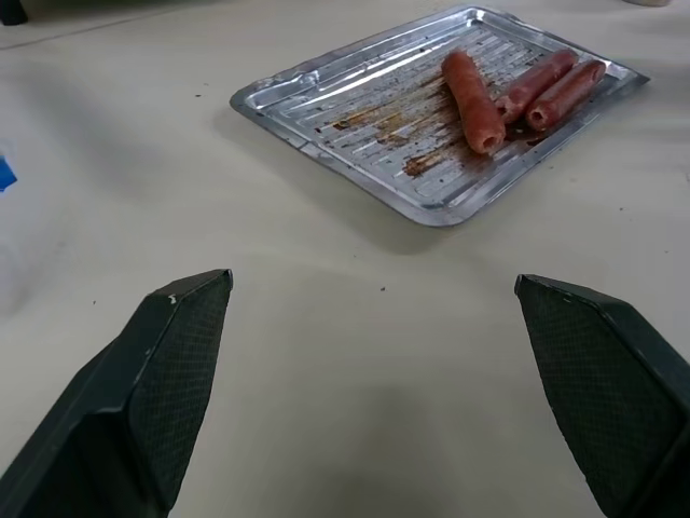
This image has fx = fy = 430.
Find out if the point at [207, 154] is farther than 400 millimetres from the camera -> nope
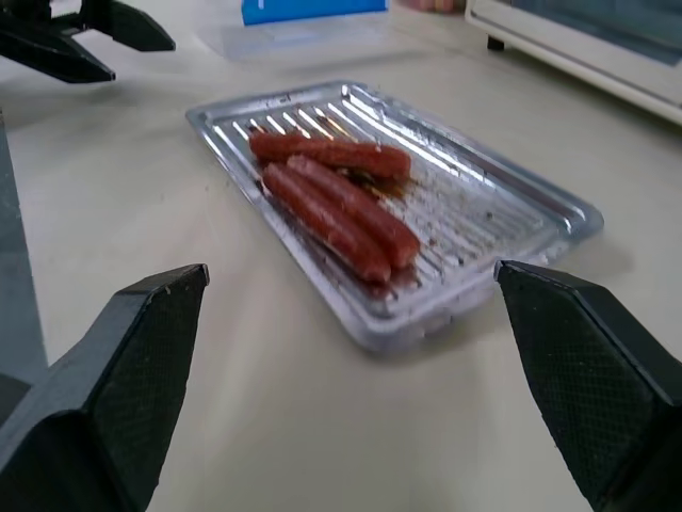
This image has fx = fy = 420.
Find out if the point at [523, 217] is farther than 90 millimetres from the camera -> yep
